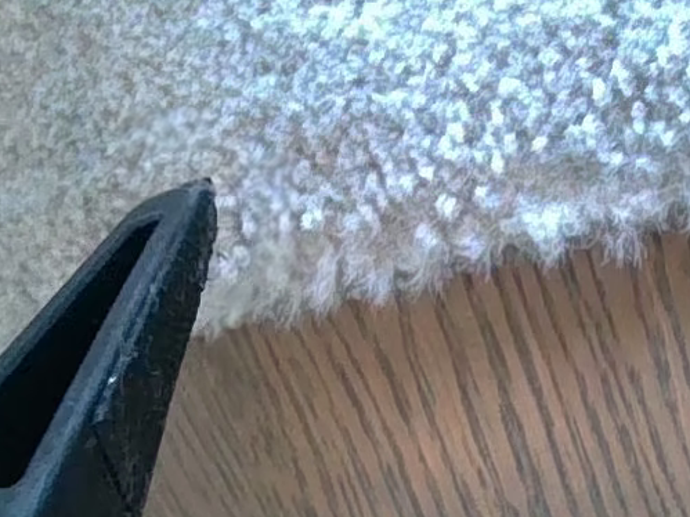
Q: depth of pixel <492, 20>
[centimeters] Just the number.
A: 12.0
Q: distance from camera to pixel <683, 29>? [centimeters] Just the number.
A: 10.8
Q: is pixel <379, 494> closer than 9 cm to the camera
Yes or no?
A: no
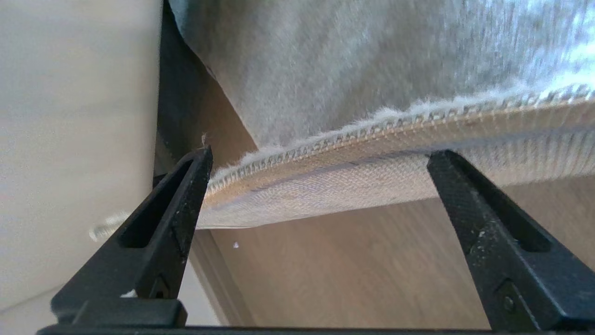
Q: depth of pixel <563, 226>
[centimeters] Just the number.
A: 19.5
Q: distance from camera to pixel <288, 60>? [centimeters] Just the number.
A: 34.1
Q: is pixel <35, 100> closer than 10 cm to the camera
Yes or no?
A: no
